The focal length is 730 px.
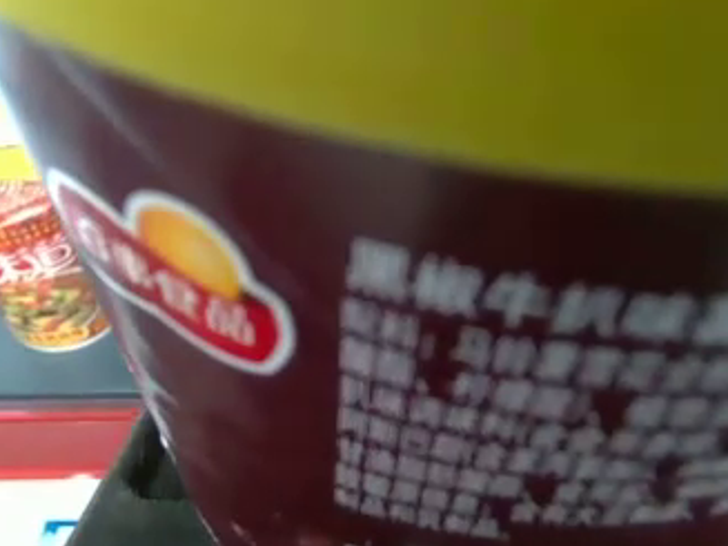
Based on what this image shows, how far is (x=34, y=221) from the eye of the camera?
0.291 m

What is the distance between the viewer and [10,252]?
0.299 meters

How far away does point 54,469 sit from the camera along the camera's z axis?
357mm

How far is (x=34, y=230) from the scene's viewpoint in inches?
11.58

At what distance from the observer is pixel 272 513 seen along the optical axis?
0.200 feet
